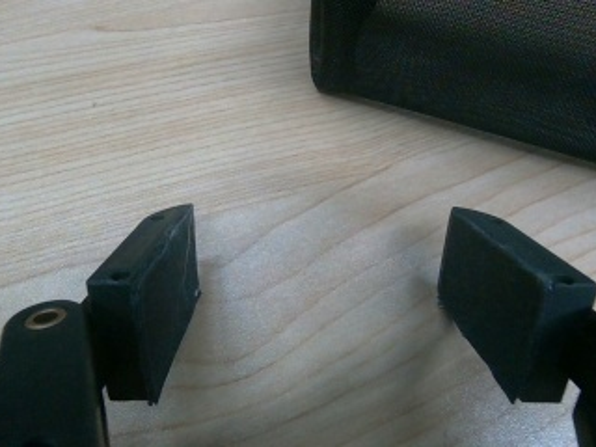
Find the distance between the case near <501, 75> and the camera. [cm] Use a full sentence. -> The depth at the case near <501, 75> is 11.7cm.
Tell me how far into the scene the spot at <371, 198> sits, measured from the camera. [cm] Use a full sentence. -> Judging by eye, the spot at <371, 198> is 12.0cm from the camera.
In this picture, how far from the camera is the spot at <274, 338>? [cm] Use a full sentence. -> Judging by eye, the spot at <274, 338> is 10.1cm from the camera.
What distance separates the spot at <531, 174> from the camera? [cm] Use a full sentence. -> The camera sees the spot at <531, 174> at a depth of 12.6cm.
